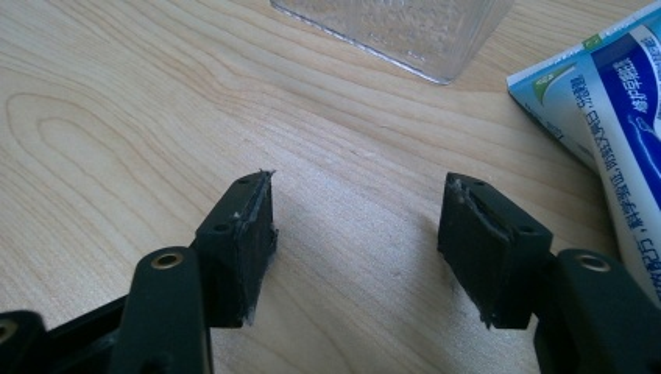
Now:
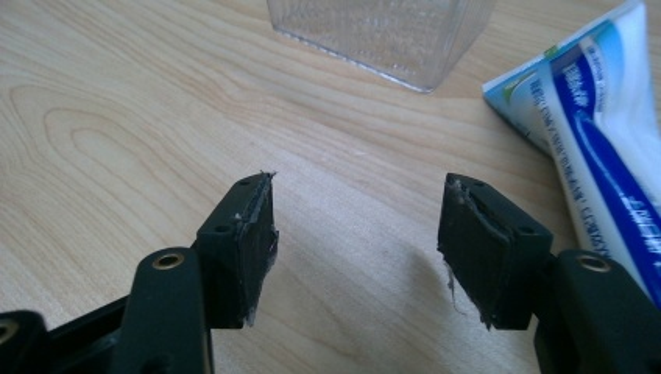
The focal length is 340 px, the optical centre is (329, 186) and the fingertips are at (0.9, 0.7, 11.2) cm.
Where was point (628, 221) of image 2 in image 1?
out of view
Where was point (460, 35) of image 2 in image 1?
[488, 19]
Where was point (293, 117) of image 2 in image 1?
[294, 110]
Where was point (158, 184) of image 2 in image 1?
[137, 187]
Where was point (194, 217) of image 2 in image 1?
[177, 227]
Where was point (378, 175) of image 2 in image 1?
[389, 181]
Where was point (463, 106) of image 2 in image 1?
[486, 102]
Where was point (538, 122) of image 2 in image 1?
[581, 127]
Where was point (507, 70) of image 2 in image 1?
[537, 61]
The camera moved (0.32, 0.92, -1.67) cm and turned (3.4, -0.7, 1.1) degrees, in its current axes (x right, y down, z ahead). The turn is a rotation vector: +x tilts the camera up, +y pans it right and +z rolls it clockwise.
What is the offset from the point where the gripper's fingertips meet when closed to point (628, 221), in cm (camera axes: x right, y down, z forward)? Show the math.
Same point in image 1: out of view, so can't triangulate
Estimated depth ≈ 8.3 cm
Right of the camera = (x - centre x) · depth / focal length = (628 - 329) · 8.3 / 340 = 7.3 cm
Down from the camera = (y - centre y) · depth / focal length = (221 - 186) · 8.3 / 340 = 0.9 cm
Offset = (right, down, depth) - fingertips = (7.3, 0.9, 8.3) - (0.9, 0.7, 11.2) = (6.4, 0.2, -2.9) cm
Between the fingers? no
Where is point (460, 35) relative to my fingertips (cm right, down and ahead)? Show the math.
Same point in image 1: (488, 19)
Lens distortion: small
Corrected for the turn = (488, 19) rotated by (-3.4, 0.7, -1.1) degrees = (486, 40)
Parallax in x = 486 - 460 = 26 px
Pixels from centre = 486 - 329 = 157 px
Depth = (focal length · move right - pixels from centre · move ahead) / parallax = (340 · 0.32 - 157 · (-1.67)) / 26 = (108.8 - (-262.19)) / 26 = 370.99 / 26 = 14.3 cm
Right of the camera = (x - centre x) · depth / focal length = (460 - 329) · 14.3 / 340 = 5.5 cm
Down from the camera = (y - centre y) · depth / focal length = (35 - 186) · 14.3 / 340 = -6.4 cm
Offset = (right, down, depth) - fingertips = (5.5, -6.4, 14.3) - (0.9, 0.7, 11.2) = (4.6, -7.1, 3.1) cm
Between the fingers? no
